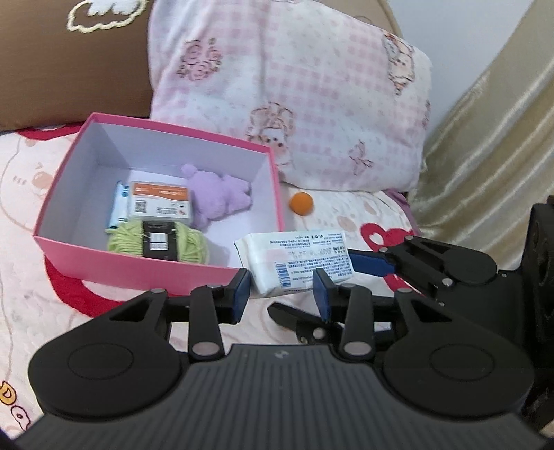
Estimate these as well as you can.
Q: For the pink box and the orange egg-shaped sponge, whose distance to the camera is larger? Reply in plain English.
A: That would be the orange egg-shaped sponge.
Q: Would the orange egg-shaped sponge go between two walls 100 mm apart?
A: yes
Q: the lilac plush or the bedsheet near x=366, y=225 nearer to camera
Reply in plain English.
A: The lilac plush, by the look of it.
